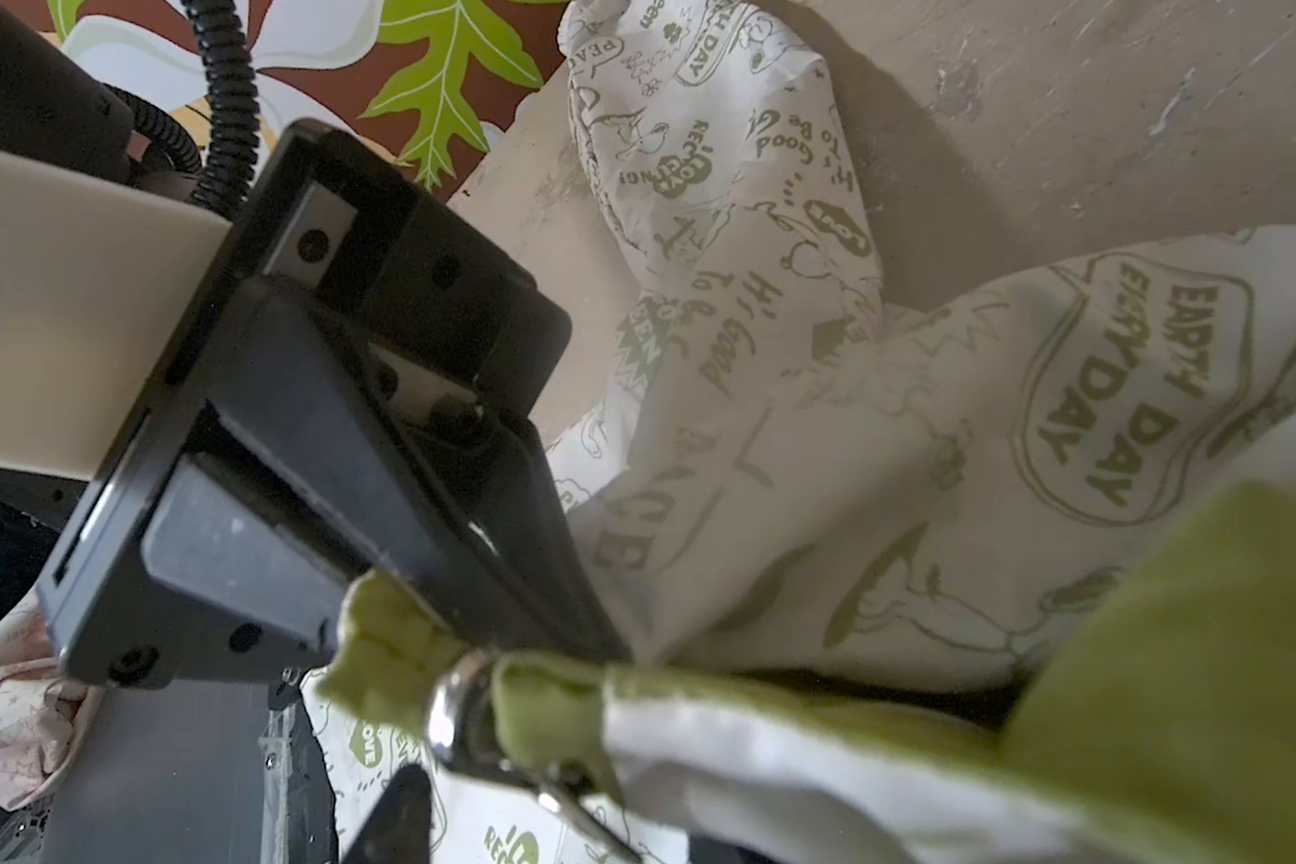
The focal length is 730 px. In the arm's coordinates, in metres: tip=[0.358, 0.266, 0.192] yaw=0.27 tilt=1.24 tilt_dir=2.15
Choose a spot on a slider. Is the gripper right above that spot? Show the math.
Slider: at (462, 713)
Spot straight below the gripper: (557, 801)
Gap right in the picture ≈ 0.008 m (as if seen from straight overhead; perspective puts the point's pixel left of the landing spot)
Gap up in the picture ≈ 0.003 m
Picture right, in the arm's axes = (cos(yaw), sin(yaw)) = (cos(0.27), sin(0.27)) = (0.964, 0.267)
Picture up, in the arm's axes = (-sin(yaw), cos(yaw)) = (-0.267, 0.964)
Move = gap right × picture right + gap up × picture up = 0.008 × (0.964, 0.267) + 0.003 × (-0.267, 0.964) = (0.007, 0.005) m
Target = tip + move = (0.358, 0.266) + (0.007, 0.005) = (0.365, 0.271) m
Length of the move = √(0.007² + 0.005²) = 0.009 m
Lined up (within 0.02 m)? 0.009 < 0.02, so yes
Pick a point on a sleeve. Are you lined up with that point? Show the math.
Sleeve: at (710, 115)
Spot straight below the gripper: (557, 801)
Gap right in the picture ≈ -0.025 m (as if seen from straight overhead; perspective puts the point's pixel right of the landing spot)
Gap up in the picture ≈ 0.349 m
Picture right, in the arm's axes = (cos(yaw), sin(yaw)) = (cos(0.27), sin(0.27)) = (0.964, 0.267)
Picture up, in the arm's axes = (-sin(yaw), cos(yaw)) = (-0.267, 0.964)
Move = gap right × picture right + gap up × picture up = -0.025 × (0.964, 0.267) + 0.349 × (-0.267, 0.964) = (-0.117, 0.330) m
Target = tip + move = (0.358, 0.266) + (-0.117, 0.330) = (0.241, 0.596) m
Length of the move = √((-0.117)² + 0.330²) = 0.350 m
Lined up (within 0.02 m)? 0.350 ≥ 0.02, so no
